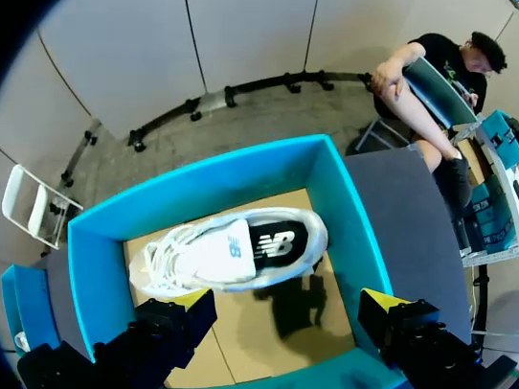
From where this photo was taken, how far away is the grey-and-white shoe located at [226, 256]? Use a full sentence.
Looking through the camera, the grey-and-white shoe located at [226, 256] is about 204 millimetres away.
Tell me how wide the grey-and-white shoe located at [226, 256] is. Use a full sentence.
The span of the grey-and-white shoe located at [226, 256] from edge to edge is 84 millimetres.
